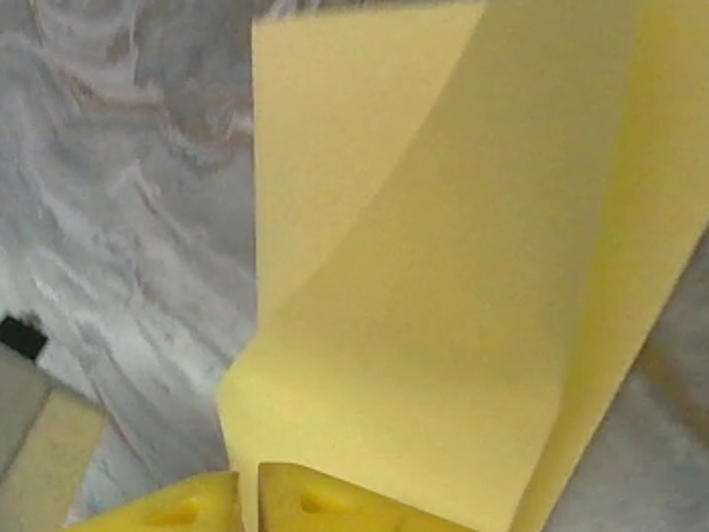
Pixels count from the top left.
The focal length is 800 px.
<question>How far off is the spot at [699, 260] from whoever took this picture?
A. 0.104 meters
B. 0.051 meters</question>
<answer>A</answer>
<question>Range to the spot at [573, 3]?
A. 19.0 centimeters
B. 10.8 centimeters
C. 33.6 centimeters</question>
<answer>B</answer>
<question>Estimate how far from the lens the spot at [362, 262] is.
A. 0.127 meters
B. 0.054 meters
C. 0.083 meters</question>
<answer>A</answer>
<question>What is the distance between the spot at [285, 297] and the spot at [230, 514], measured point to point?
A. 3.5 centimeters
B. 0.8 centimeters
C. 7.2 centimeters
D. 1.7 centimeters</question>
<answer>C</answer>
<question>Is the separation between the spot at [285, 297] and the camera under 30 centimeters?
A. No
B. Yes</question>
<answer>B</answer>
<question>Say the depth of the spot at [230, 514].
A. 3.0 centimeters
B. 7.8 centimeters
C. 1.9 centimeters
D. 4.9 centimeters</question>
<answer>B</answer>
